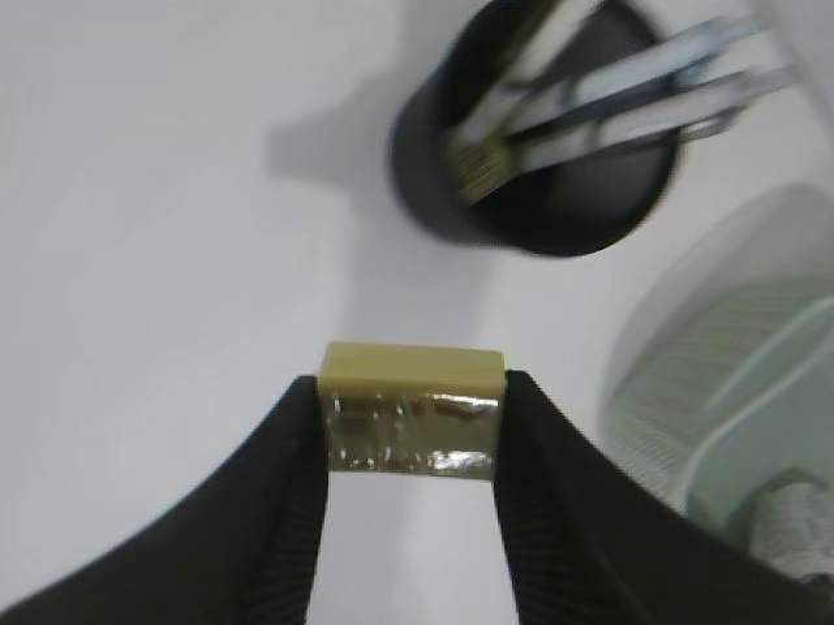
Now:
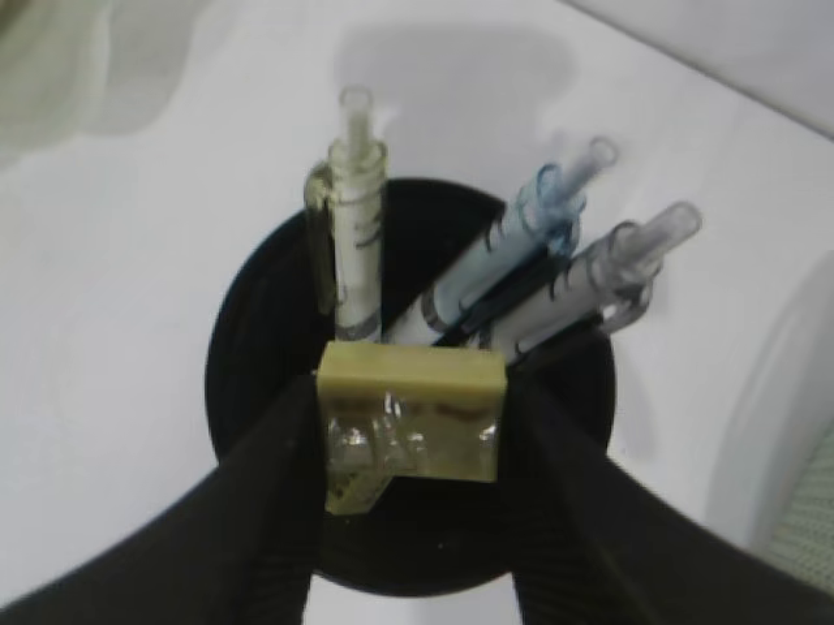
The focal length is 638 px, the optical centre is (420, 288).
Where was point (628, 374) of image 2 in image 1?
hidden
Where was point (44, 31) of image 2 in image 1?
out of view
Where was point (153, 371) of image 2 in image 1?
[269, 74]
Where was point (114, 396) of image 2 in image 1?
[234, 81]
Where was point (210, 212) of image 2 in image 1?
out of view
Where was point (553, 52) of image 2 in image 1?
out of view
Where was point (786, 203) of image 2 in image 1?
[750, 135]
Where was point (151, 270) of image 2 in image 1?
out of view
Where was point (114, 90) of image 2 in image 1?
out of view
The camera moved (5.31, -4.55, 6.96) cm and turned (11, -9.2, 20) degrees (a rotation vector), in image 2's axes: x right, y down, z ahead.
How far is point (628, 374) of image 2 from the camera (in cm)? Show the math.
Same point in image 1: hidden, so can't triangulate
Estimated depth ≈ 21.9 cm
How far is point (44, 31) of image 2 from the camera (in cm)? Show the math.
Same point in image 1: out of view, so can't triangulate
Estimated depth ≈ 23.6 cm
